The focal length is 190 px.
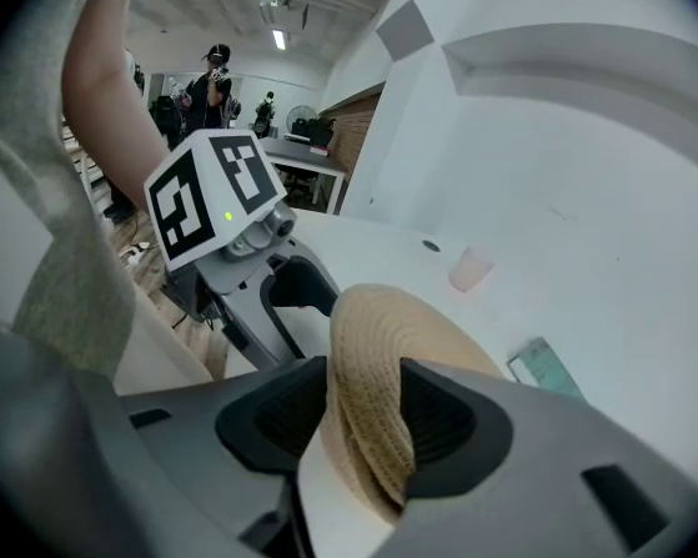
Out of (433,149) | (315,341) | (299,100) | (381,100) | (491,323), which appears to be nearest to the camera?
(315,341)

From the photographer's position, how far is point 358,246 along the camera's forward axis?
44.1 centimetres

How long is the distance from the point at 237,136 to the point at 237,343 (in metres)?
0.138

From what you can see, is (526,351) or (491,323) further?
(491,323)

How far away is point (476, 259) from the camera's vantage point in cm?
37.5

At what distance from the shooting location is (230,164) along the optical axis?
9.0cm

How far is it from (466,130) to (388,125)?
33.9cm

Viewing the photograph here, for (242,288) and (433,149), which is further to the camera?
(433,149)

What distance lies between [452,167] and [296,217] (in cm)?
71.3

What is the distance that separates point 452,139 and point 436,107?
156 mm

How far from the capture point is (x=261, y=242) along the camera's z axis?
5.02 inches

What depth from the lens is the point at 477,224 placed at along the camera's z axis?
504mm

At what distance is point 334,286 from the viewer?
20.2 centimetres

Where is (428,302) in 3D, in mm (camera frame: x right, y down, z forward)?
(159, 49, 357)

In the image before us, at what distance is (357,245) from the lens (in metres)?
0.442

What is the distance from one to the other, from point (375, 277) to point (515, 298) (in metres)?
0.389

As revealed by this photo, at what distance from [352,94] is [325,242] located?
6.979 feet

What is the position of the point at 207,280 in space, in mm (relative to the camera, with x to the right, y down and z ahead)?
(-82, 2, 96)

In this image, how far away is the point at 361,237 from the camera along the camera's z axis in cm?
47.9

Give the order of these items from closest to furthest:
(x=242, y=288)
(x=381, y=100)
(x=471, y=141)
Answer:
1. (x=242, y=288)
2. (x=471, y=141)
3. (x=381, y=100)

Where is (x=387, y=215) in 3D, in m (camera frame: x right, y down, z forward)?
(0.184, -0.305, 0.856)

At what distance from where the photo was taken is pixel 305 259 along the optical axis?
0.186m
